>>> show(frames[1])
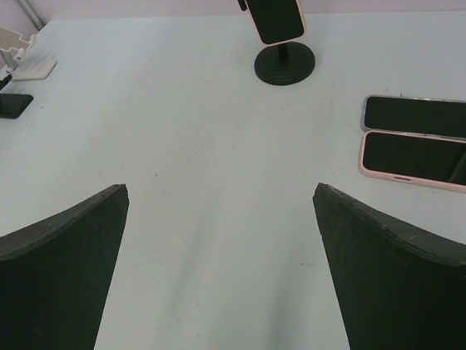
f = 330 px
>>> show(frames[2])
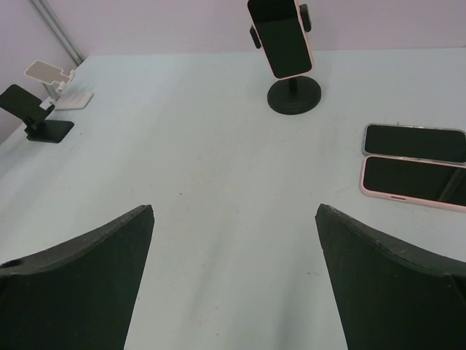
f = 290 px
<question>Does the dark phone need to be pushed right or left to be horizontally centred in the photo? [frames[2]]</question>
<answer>left</answer>
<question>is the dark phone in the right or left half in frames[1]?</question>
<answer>right</answer>
